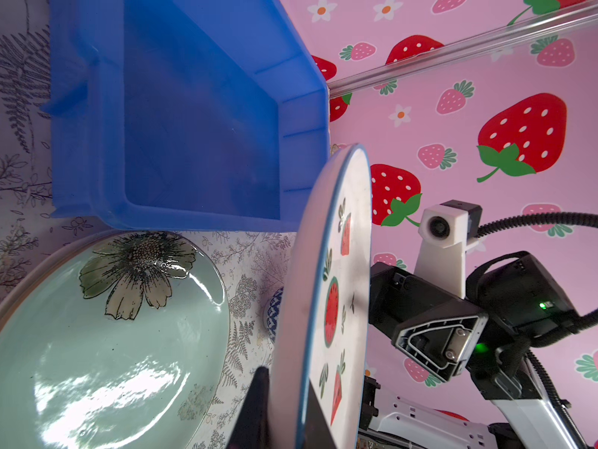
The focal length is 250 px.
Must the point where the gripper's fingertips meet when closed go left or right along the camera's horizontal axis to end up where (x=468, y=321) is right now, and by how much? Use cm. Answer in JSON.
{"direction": "right", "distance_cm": 15.1}

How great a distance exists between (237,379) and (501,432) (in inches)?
18.00

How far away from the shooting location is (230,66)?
0.352 m

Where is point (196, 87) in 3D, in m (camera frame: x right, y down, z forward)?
(-0.121, -0.148, 0.291)

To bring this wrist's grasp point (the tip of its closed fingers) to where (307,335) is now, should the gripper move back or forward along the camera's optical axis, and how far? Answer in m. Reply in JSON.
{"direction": "back", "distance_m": 0.024}

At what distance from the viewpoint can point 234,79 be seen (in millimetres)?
358

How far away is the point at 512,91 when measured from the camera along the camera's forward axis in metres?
0.690

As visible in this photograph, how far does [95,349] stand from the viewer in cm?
17.5

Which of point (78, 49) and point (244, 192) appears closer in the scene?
point (78, 49)

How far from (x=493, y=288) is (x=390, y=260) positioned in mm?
503

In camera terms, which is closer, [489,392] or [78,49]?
[78,49]

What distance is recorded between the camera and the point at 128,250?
19.3cm

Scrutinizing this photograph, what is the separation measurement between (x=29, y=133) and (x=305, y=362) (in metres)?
0.227

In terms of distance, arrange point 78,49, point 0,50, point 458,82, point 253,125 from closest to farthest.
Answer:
point 78,49, point 0,50, point 253,125, point 458,82

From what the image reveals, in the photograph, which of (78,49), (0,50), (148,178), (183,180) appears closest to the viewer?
(78,49)

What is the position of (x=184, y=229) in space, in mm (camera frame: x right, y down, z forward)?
(-75, 3, 158)

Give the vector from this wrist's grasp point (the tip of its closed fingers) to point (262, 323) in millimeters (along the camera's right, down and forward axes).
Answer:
(-55, 100, 320)

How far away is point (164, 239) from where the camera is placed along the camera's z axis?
8.57 inches

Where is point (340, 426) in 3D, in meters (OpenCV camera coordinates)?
(0.031, 0.144, 0.188)

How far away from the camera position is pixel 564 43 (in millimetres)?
656

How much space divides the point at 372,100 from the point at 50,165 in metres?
0.841

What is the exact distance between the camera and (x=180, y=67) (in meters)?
0.271

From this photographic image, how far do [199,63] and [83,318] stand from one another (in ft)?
0.906

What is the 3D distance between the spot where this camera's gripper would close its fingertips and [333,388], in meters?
0.102

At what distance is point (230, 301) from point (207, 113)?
0.753ft

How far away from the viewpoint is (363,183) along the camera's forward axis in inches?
7.25

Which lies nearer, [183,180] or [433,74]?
[183,180]
